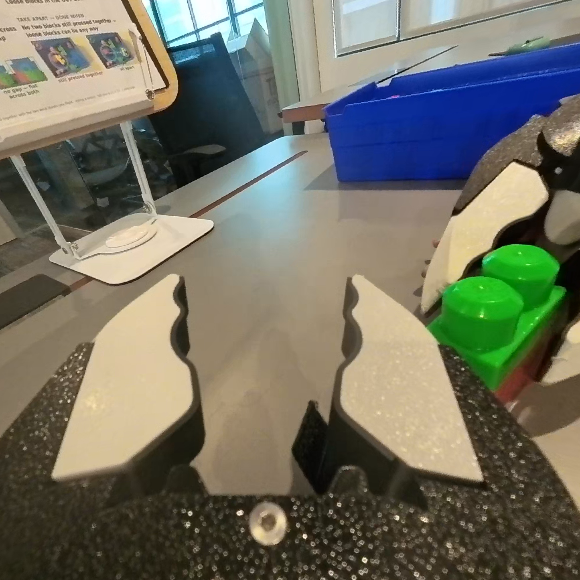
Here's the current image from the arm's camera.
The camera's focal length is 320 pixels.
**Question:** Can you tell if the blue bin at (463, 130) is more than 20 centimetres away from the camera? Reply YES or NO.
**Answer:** YES

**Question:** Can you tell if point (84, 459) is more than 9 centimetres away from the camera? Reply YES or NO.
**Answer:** NO

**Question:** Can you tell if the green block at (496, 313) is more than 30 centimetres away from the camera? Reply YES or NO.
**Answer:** NO

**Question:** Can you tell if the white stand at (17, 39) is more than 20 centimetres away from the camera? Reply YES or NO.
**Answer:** YES

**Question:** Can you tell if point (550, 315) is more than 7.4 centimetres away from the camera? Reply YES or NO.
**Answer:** YES

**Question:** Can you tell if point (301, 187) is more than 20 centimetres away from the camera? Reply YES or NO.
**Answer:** YES

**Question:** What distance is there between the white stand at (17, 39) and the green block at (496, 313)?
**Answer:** Roughly 48.7 centimetres.

